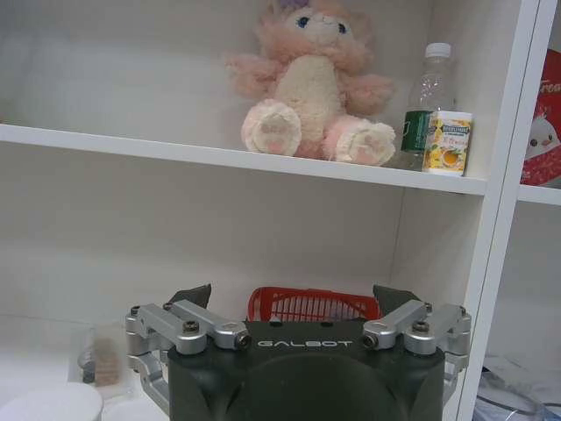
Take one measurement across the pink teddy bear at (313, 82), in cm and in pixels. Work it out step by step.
Physical size ≈ 22.6 cm
Edge pixels: (234, 82), (391, 82)
Apparent size = 391 − 234 = 157 px
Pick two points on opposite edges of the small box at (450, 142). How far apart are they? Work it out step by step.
Physical size ≈ 4.9 cm
Edge pixels: (426, 139), (467, 145)
Apparent size = √((467 − 426)² + (145 − 139)²) = 41 px
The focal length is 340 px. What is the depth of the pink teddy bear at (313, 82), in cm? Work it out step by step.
Distance = focal length × physical size / apparent size = 340 × 22.6 / 157 = 48.9 cm
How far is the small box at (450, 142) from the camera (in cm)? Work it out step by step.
Distance = focal length × physical size / apparent size = 340 × 4.9 / 41 = 40.6 cm
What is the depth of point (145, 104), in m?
0.598
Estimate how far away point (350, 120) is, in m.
0.443
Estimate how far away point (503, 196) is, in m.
0.384
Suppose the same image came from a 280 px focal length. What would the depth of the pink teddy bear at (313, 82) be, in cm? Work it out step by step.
Distance = focal length × physical size / apparent size = 280 × 22.6 / 157 = 40.3 cm
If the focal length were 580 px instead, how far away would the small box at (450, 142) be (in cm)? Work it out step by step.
Distance = focal length × physical size / apparent size = 580 × 4.9 / 41 = 69.3 cm
